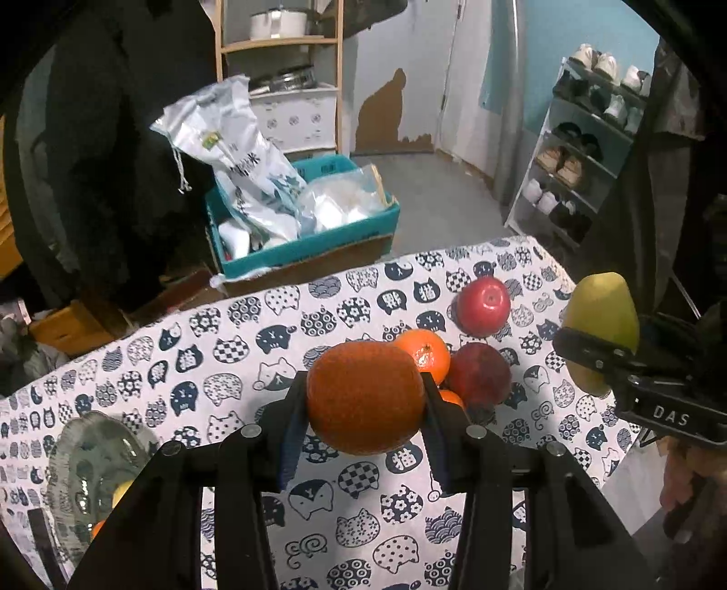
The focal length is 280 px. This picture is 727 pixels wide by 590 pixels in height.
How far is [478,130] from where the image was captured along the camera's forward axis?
1.33 meters

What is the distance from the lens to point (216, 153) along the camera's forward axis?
0.35 m

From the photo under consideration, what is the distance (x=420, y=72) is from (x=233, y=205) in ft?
4.92

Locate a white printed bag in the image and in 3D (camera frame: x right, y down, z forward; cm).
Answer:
(236, 172), at (-20.7, -22.3, 39.3)

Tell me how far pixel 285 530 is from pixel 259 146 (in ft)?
2.03

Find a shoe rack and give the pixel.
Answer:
(586, 150)

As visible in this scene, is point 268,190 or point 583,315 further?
point 268,190

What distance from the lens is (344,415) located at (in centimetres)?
8.5

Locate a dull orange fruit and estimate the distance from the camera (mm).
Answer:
[363, 400], 87 mm

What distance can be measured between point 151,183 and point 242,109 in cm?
22.7

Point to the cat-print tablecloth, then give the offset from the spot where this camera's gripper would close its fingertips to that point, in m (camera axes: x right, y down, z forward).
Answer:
(181,363), offset (-0.199, 0.028, 0.127)

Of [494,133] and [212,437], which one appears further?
[494,133]

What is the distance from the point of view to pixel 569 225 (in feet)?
2.77

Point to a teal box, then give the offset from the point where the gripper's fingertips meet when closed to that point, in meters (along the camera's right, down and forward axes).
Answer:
(314,245), offset (-0.081, -0.139, 0.333)

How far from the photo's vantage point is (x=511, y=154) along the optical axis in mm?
1130

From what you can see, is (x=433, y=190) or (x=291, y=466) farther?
(x=433, y=190)

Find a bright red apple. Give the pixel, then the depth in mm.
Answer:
(482, 306), 311 mm

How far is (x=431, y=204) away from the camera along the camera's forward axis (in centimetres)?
121.4

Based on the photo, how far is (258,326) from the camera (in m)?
0.31

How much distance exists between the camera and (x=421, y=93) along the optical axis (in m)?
1.29

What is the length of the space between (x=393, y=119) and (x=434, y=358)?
163.5cm

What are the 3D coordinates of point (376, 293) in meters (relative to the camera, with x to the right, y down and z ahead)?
(0.019, -0.016, 0.354)

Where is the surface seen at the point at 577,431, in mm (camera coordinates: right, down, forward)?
(279, 162, 253)
